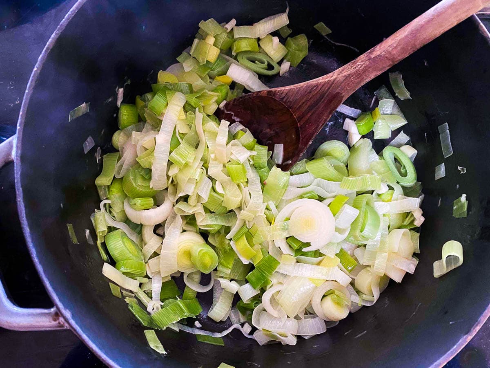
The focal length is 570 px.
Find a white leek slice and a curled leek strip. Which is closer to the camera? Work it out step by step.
White leek slice: at (165, 142), depth ≈ 29.3 cm
Curled leek strip: at (258, 63), depth ≈ 33.3 cm
Comparison: 29.3 < 33.3
Closer to the camera: white leek slice
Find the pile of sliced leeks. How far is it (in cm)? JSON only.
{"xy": [250, 201], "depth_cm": 29.8}
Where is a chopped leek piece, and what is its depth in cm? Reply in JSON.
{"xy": [175, 311], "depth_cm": 29.8}
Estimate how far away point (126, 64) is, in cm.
29.8
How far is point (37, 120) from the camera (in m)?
0.26
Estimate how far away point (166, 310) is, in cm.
29.6
